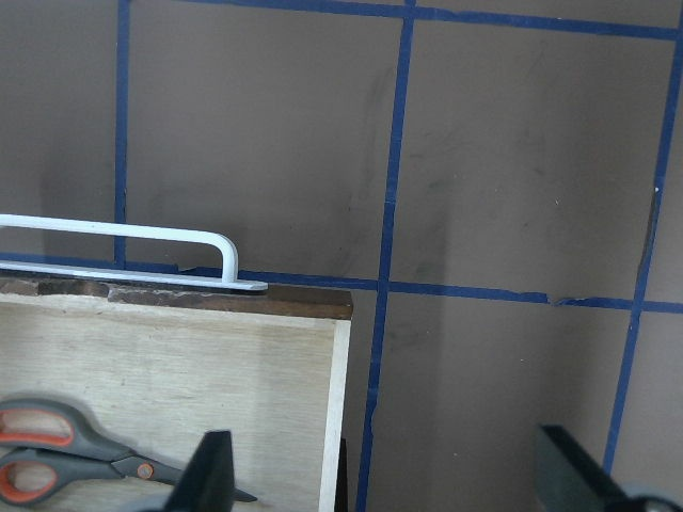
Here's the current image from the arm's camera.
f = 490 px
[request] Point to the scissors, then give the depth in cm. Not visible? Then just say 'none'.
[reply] x=65, y=448, 34.3 cm
